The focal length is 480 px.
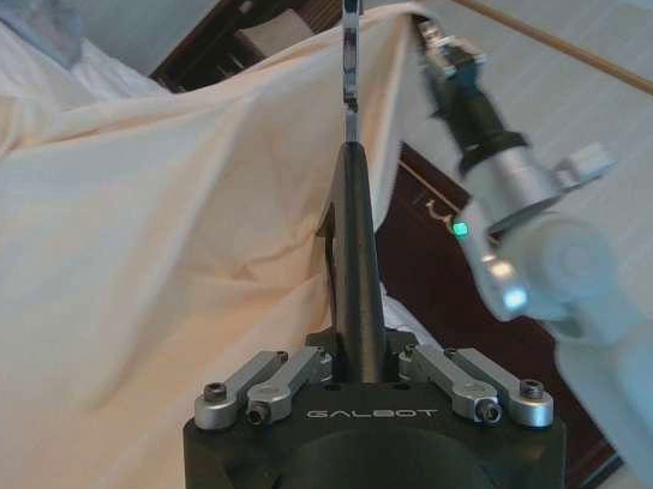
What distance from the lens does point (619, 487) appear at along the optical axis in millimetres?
1436

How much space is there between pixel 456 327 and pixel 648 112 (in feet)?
3.646

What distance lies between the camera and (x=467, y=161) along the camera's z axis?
0.419m

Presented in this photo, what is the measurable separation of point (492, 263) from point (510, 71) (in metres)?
2.027

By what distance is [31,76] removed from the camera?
721 millimetres

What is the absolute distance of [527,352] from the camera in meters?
1.652

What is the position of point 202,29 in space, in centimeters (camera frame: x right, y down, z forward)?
(-90.9, -158.0, 342.4)

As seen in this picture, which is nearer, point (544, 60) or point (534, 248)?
point (534, 248)

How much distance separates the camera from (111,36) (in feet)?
10.518

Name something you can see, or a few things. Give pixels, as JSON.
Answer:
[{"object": "thin metal hook", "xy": [352, 42]}]

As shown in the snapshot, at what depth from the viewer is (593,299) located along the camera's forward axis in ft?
1.156

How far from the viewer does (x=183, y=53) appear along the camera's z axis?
345.2 centimetres

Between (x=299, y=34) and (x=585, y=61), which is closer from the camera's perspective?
(x=585, y=61)

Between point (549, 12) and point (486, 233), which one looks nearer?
point (486, 233)

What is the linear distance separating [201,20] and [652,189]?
10.241ft

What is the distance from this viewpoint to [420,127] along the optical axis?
2.224m

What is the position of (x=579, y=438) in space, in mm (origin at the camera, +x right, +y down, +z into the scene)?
(810, 621, 1505)

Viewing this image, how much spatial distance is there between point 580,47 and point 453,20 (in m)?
0.651
